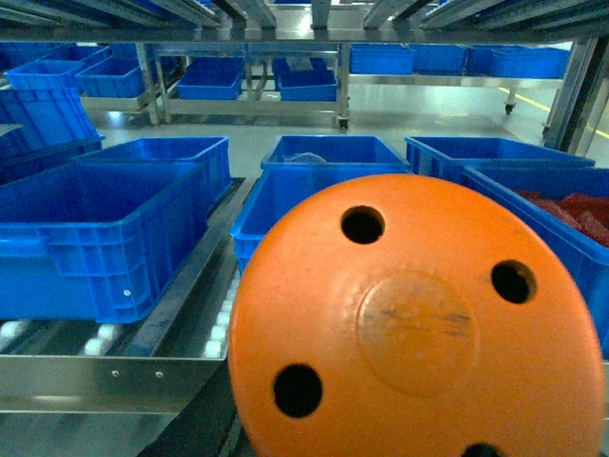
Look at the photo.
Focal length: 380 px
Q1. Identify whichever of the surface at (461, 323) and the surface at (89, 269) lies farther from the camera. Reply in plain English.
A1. It would be the surface at (89, 269).

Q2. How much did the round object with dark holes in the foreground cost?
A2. Can't tell from the photo

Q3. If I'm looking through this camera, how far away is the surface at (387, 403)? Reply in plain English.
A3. About 7.1 centimeters from the camera.

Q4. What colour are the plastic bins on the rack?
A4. Blue

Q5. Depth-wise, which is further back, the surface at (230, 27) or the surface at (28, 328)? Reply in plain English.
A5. The surface at (230, 27) is farther.

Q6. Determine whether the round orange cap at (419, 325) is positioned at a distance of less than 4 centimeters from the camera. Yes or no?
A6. no

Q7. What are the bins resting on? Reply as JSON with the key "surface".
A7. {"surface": "metal rack with rollers"}

